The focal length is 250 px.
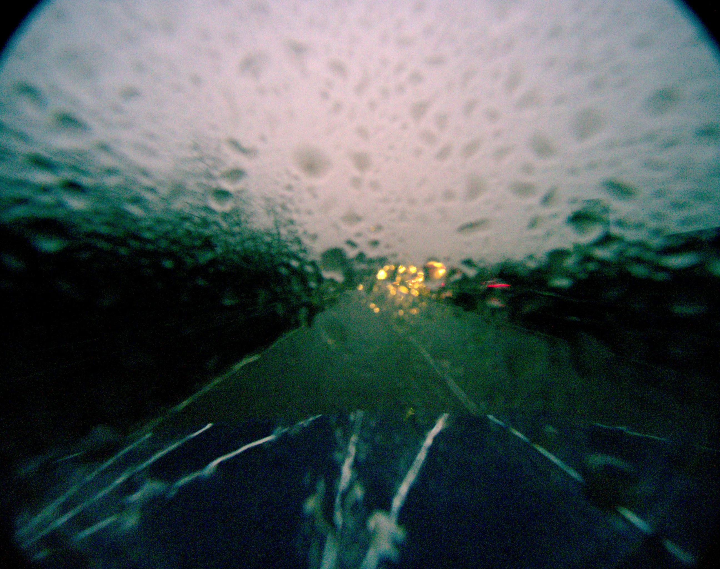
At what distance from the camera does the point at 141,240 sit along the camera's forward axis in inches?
693

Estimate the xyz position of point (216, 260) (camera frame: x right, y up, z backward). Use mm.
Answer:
(-18965, 3539, -33176)

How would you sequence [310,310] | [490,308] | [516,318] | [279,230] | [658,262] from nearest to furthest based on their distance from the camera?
[516,318] → [490,308] → [310,310] → [658,262] → [279,230]

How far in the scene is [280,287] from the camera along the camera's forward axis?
36.6m

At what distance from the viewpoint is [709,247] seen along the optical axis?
1490 centimetres

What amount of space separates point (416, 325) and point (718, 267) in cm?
1911

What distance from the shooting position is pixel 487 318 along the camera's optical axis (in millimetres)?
11184

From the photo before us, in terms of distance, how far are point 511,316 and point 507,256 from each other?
4394cm

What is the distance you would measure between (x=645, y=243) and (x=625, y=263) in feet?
6.83

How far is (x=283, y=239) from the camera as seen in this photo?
41.3 metres

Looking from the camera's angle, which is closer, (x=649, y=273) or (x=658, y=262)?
(x=658, y=262)

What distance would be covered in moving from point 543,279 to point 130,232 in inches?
1594

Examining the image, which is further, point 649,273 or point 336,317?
point 649,273

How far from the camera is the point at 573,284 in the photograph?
24.8 metres

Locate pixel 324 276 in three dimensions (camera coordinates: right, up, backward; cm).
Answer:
(-872, 270, -5979)

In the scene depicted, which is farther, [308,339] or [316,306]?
[316,306]

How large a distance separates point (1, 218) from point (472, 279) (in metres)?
71.0

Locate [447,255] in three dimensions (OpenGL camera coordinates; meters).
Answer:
(1.09, 0.41, -3.21)

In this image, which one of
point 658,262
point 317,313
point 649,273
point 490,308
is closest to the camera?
point 490,308

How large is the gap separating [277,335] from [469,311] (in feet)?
32.9

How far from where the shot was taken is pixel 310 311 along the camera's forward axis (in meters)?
15.5

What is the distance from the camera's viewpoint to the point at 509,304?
10874mm

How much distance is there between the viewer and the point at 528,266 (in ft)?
124
